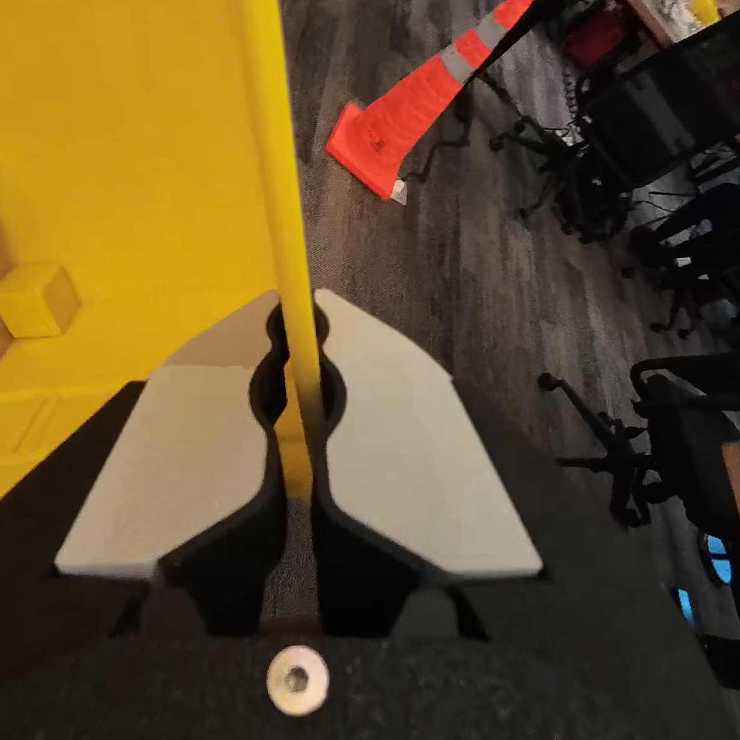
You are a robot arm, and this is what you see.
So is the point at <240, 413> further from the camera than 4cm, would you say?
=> Yes
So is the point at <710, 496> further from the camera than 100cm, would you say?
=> Yes
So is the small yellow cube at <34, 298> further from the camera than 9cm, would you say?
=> Yes
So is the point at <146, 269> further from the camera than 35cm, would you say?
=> No
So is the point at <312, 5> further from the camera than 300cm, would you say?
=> No
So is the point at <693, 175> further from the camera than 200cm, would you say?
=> Yes
